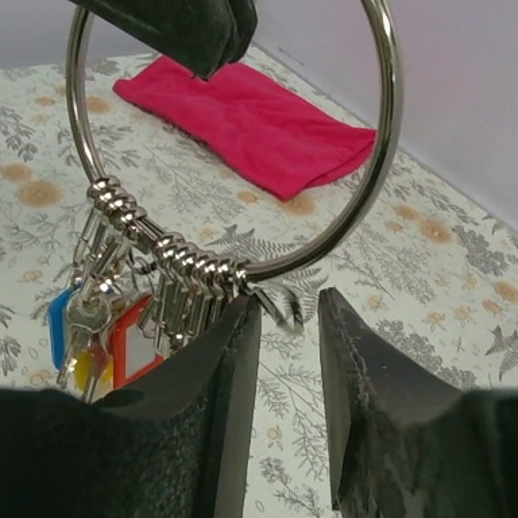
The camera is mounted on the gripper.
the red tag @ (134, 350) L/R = left
